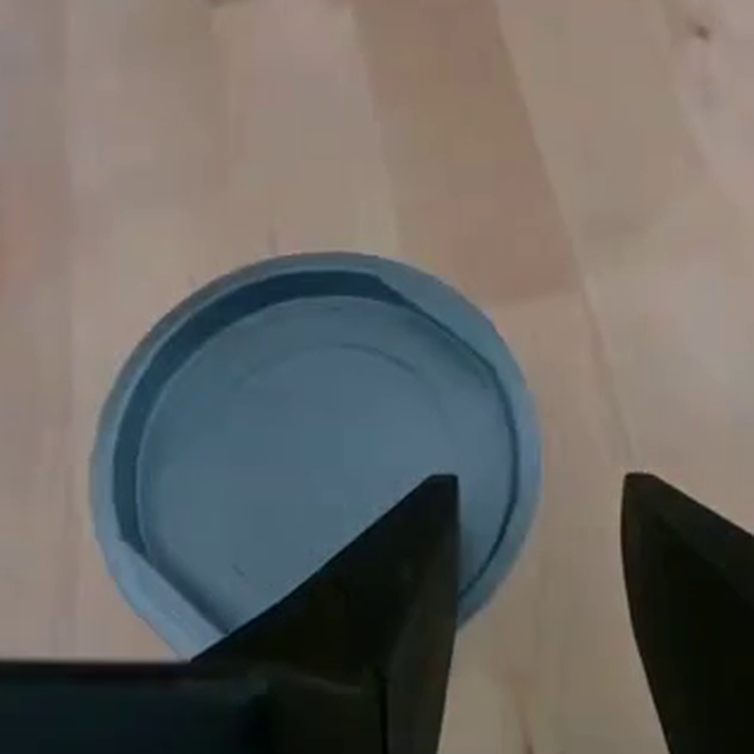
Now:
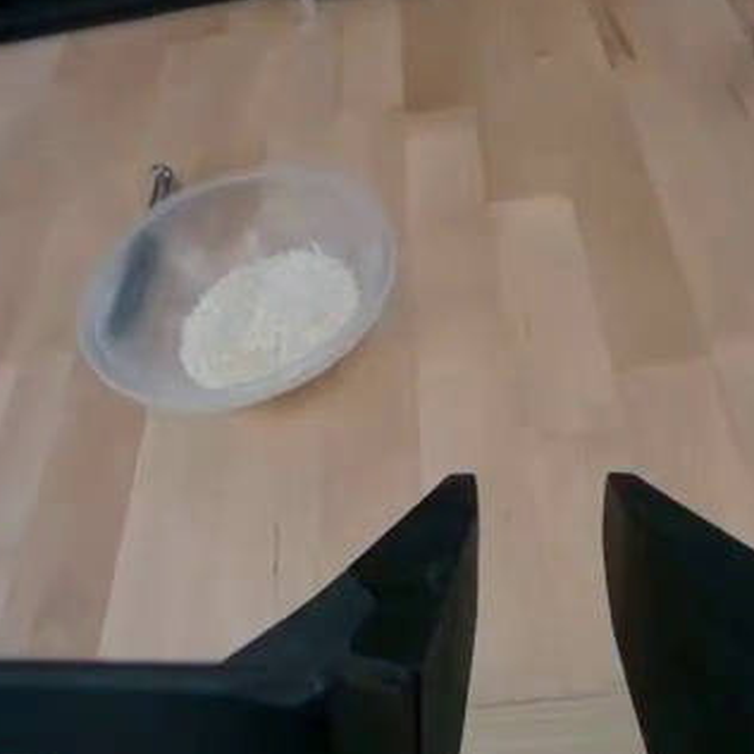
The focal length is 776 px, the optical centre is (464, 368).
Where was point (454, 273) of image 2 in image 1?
[146, 137]
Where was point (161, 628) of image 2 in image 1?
out of view
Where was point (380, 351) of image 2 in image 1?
[5, 292]
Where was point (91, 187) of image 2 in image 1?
out of view
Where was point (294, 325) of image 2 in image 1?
out of view
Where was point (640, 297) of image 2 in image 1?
[465, 182]
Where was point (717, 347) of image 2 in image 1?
[591, 275]
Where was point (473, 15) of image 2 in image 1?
out of view
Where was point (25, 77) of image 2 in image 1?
out of view
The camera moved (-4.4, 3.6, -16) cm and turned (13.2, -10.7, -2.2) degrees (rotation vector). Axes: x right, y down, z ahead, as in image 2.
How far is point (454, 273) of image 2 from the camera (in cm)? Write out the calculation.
Match in image 1: (146, 137)
Lens distortion: small
Corrected for the turn = (146, 137) rotated by (-13.2, 10.7, 2.2) degrees = (319, 322)
Shift in x = 319 - 454 = -135 px
Pixels from centre = 319 - 464 = -145 px
Depth = (focal length × move right - pixels from centre × move ahead) / shift = (776 × (-4.4) - (-145) × (-16)) / (-135) = (-3414.4 - 2320) / (-135) = -5734.4 / (-135) = 42.5 cm
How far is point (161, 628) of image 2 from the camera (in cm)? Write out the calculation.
Match in image 1: out of view, so can't triangulate
Estimated depth ≈ 32.3 cm
